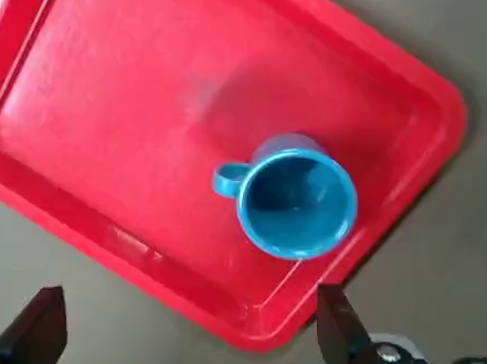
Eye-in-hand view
[request] If someone blew on the red tray located at <141, 49> from the side facing the middle of the photo, which way would it drift in the image, right or left?
Options: left | right
[reply] left
[request] After giving the photo a quarter turn to the right, is the gripper above or below the blue cup?
Options: above | below
[reply] above
[request] Someone sees this photo directly on a screen. Which half, left or right, should they look at to find the part of the red tray located at <141, 49>?
Options: left | right
[reply] left
